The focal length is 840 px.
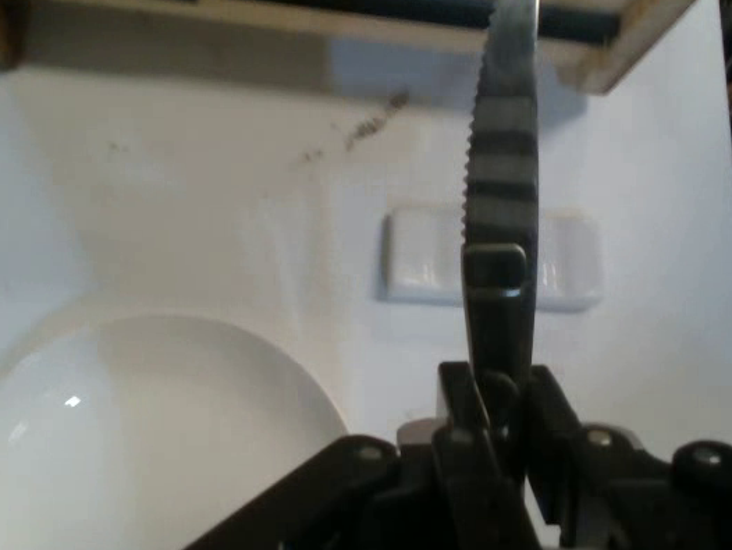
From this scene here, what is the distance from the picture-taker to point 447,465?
12.8cm

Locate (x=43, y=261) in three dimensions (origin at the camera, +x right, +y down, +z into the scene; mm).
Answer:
(-156, -7, 406)

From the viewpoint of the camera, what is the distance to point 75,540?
373 mm

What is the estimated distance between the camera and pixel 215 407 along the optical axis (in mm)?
392

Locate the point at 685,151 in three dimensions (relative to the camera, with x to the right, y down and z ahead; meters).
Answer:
(0.168, -0.066, 0.453)

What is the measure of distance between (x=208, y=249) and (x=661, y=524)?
1.087 feet

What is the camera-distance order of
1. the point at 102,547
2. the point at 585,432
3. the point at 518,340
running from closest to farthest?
the point at 585,432
the point at 518,340
the point at 102,547

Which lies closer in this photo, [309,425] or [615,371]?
[309,425]

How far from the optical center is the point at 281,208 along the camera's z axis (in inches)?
16.67

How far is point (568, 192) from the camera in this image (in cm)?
44.1

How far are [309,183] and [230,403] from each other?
4.64 inches

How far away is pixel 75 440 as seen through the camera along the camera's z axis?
0.382 meters

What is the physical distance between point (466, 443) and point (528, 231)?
5.1 centimetres

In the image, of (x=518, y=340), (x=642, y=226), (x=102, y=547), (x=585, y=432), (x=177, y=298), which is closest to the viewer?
(x=585, y=432)

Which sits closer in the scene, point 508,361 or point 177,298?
point 508,361

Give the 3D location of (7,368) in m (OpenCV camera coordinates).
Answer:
(-0.168, 0.044, 0.394)

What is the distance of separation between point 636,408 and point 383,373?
12.6cm

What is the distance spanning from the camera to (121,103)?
426mm

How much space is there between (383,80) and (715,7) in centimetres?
19.1

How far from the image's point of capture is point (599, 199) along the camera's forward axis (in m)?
0.442

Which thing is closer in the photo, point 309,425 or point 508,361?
point 508,361

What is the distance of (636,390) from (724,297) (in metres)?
0.069

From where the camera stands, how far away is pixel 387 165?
434 mm
